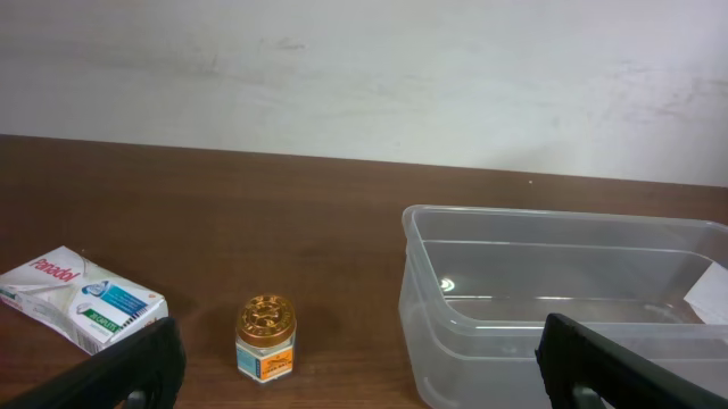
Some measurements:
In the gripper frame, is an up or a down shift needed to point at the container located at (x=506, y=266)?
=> In the end effector's frame, the vertical direction toward the container located at (x=506, y=266) is down.
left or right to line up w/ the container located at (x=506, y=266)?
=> Hmm, right.
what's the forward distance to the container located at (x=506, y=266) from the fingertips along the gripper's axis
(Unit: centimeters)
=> Around 21.7 centimeters to go.
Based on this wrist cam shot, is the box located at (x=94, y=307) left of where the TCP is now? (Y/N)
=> Y
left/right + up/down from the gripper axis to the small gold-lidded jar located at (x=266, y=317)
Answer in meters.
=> The in-plane displacement from the gripper axis to the small gold-lidded jar located at (x=266, y=317) amounts to 0.066 meters to the left and 0.105 meters down.
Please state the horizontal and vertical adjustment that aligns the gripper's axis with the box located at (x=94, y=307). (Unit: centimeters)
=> The in-plane displacement from the gripper axis to the box located at (x=94, y=307) amounts to 19.1 centimeters to the left and 10.6 centimeters down.
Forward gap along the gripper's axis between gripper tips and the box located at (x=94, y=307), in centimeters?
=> Around 12.9 centimeters to go.
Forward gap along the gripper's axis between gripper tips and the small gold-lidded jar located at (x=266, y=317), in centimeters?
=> Close to 11.8 centimeters.
